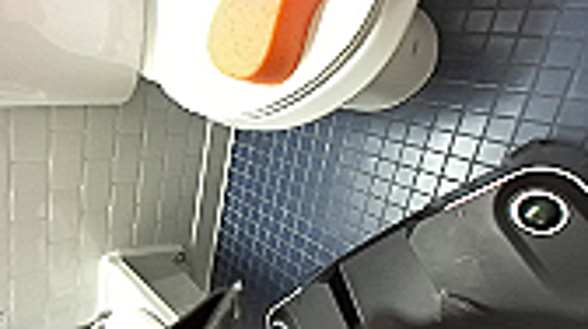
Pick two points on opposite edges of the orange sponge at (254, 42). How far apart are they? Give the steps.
True span ≈ 12.2 cm
Endpoints: (208, 42), (302, 42)
Span in pixels = 302 - 208 = 94 px
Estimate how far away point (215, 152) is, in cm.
113.1
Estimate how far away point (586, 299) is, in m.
0.343
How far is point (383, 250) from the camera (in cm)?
55.5
